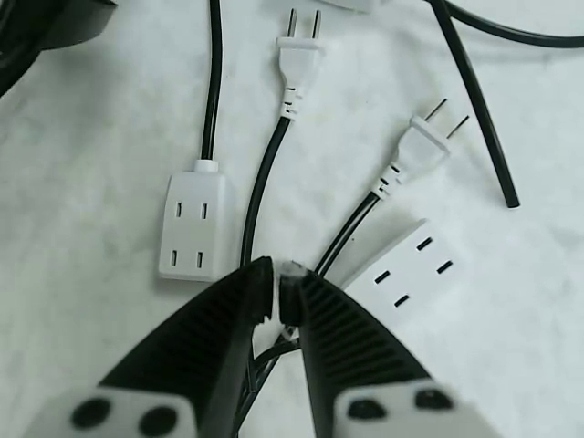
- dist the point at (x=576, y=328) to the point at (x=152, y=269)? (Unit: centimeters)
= 18.8
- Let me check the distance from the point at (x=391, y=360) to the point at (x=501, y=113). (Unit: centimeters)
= 14.6
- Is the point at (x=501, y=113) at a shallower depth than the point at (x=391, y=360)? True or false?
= false
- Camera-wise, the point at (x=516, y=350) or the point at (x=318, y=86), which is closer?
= point at (x=516, y=350)
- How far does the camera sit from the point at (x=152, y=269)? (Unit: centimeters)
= 20.3
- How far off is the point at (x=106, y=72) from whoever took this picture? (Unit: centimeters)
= 22.6
